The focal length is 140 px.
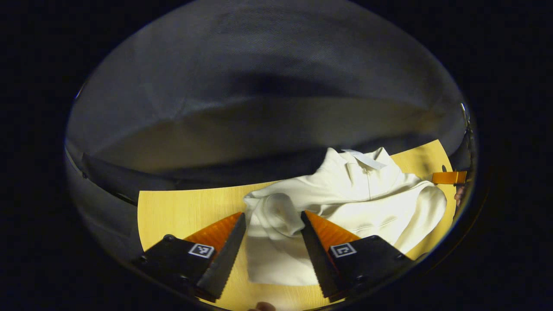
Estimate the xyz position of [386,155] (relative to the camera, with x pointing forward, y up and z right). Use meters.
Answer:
(0.212, 0.011, 0.225)

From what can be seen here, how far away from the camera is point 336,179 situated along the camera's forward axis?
199 millimetres

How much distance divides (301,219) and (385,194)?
0.174m

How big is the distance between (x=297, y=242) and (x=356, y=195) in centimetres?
12.4

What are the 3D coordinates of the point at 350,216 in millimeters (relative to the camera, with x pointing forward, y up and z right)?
(157, -88, 104)

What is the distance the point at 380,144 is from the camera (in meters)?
0.228

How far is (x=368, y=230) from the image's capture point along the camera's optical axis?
144 mm

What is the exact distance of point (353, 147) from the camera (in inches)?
8.93

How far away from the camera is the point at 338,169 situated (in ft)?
0.678

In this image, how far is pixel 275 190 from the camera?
7.47 inches

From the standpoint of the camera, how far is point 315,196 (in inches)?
7.41

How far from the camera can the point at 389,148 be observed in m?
0.234

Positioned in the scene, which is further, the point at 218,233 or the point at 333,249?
the point at 218,233

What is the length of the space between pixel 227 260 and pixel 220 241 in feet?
0.062

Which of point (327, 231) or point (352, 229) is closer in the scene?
point (327, 231)

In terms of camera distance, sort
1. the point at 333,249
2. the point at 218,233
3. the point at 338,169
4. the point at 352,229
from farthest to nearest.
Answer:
the point at 338,169 > the point at 352,229 > the point at 218,233 > the point at 333,249

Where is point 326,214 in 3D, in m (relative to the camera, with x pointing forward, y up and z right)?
(0.168, -0.085, 0.072)

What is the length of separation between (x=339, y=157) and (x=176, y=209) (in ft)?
1.038

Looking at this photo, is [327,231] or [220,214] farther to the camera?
[220,214]

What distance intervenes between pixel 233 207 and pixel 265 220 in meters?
0.065

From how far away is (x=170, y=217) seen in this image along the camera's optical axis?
0.186m

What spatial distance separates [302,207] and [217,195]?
137 mm

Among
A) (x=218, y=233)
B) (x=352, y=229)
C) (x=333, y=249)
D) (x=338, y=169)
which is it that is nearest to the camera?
(x=333, y=249)
